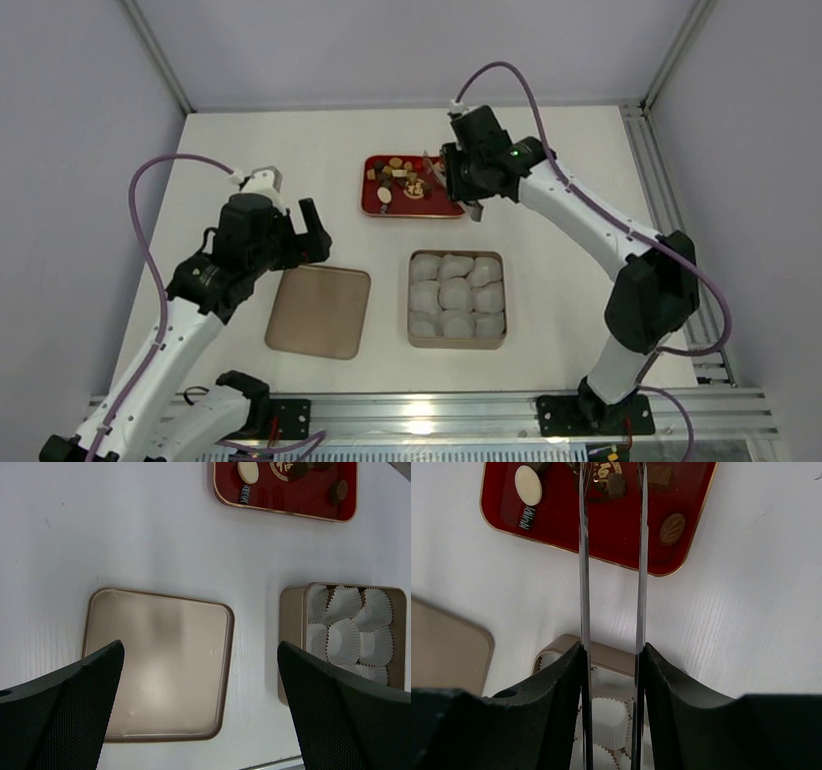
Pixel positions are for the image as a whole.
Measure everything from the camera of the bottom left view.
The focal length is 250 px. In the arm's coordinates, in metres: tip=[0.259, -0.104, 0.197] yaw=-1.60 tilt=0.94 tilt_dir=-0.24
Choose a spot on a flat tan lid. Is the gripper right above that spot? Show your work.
Flat tan lid: pixel (158, 664)
Where the gripper would land: (160, 636)
Error right in the picture ≈ -0.004 m
Error up in the picture ≈ -0.036 m
Picture right, in the arm's axes = (cos(yaw), sin(yaw)) = (cos(-1.60), sin(-1.60)) = (-0.029, -1.000)
Picture up, in the arm's axes = (-sin(yaw), cos(yaw)) = (1.000, -0.029)
Move = error right · picture right + error up · picture up = -0.004 · (-0.029, -1.000) + (-0.036) · (1.000, -0.029) = (-0.036, 0.005) m
New position = tip + move = (0.259, -0.104) + (-0.036, 0.005) = (0.223, -0.099) m
Length of the move = √((-0.036)² + 0.005²) = 0.036 m
Lined up (within 0.02 m)? 0.036 ≥ 0.02, so no
